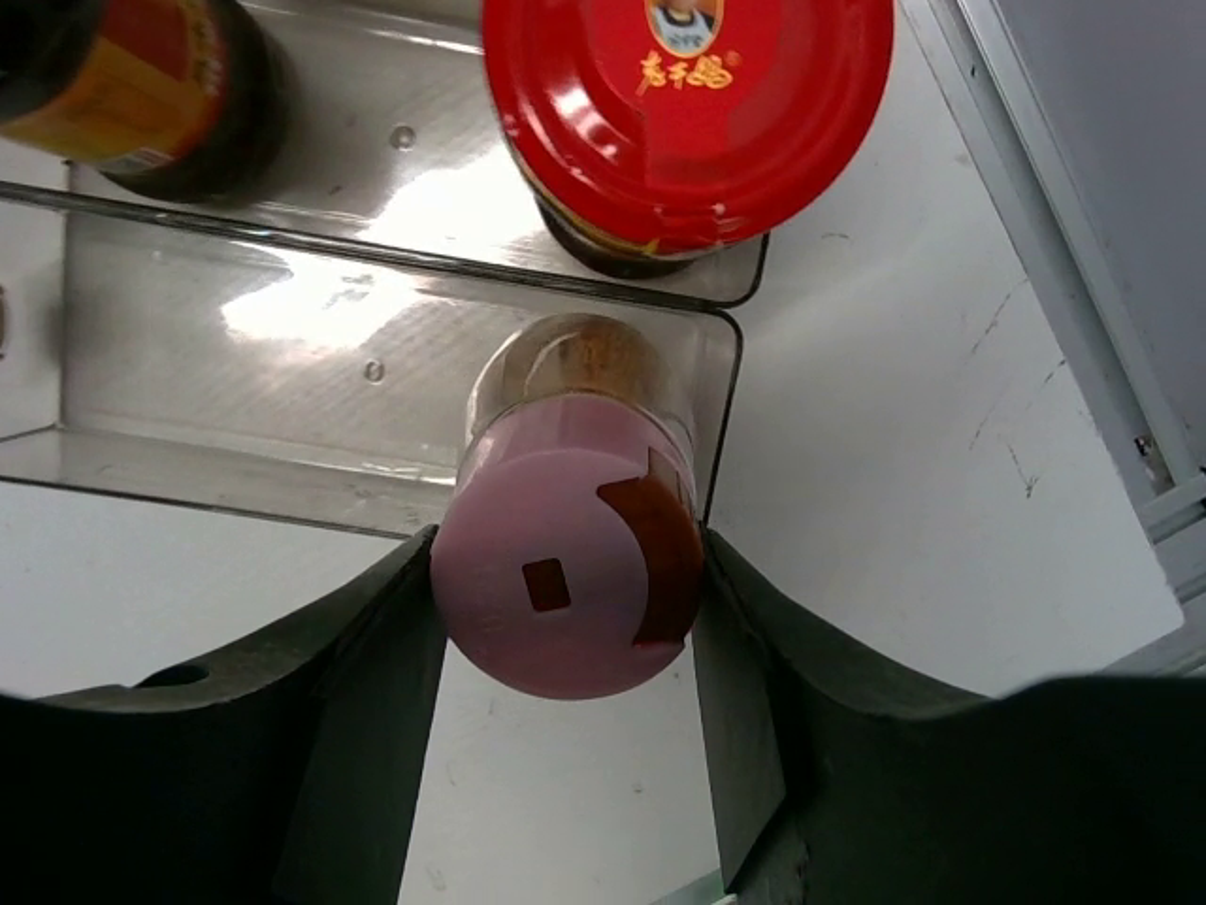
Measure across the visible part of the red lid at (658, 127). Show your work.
Real span ≈ 5.8 cm
Edges: (504, 127), (867, 127)
Apparent span = 867 - 504 = 363 px
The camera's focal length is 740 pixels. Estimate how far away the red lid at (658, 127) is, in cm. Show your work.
Depth = focal length * real span / apparent span = 740 * 5.8 / 363 = 11.8 cm
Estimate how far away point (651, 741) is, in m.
0.290
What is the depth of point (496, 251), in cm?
25.2
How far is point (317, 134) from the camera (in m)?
0.243
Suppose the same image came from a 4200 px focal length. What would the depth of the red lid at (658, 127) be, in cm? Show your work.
Depth = focal length * real span / apparent span = 4200 * 5.8 / 363 = 67.1 cm
